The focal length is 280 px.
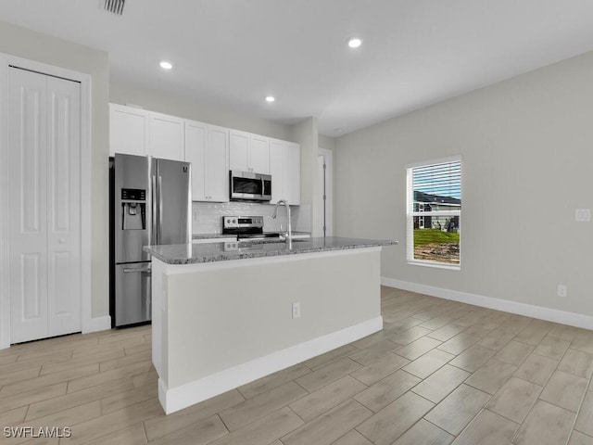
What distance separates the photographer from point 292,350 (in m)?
2.15

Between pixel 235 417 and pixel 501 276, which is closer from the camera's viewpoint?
pixel 235 417

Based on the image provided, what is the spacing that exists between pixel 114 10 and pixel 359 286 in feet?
10.3

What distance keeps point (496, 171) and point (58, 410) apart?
183 inches

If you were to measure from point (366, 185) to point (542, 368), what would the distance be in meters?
3.62

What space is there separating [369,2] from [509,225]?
116 inches

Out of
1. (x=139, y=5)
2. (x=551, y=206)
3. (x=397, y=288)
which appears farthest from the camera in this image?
(x=397, y=288)

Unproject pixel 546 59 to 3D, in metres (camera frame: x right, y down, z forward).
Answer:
(2.66, -1.73, 3.01)

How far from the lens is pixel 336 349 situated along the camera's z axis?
240 centimetres

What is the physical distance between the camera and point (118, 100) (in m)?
3.54

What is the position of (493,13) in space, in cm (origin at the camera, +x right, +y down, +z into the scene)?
(160, -170, 229)

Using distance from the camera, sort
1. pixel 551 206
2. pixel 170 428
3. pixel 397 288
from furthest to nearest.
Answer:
pixel 397 288 > pixel 551 206 > pixel 170 428

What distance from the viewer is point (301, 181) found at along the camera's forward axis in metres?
4.97

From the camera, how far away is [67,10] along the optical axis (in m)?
2.31

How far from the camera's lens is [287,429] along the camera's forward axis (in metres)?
1.48

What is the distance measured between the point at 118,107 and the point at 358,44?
8.96 feet

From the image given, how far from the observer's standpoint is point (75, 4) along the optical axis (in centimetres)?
224

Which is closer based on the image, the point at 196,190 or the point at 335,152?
the point at 196,190

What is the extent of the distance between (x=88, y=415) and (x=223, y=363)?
751 mm

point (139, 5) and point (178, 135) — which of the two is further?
point (178, 135)

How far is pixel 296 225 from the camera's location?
5.12m

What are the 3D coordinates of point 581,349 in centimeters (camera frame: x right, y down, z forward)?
(244, 108, 242)

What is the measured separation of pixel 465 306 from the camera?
3676 millimetres
